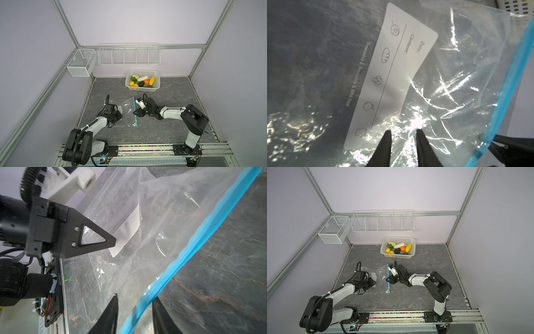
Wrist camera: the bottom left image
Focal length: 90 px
The distance separating the black plate @ <55, 297> from the fingertips is twelve inches.
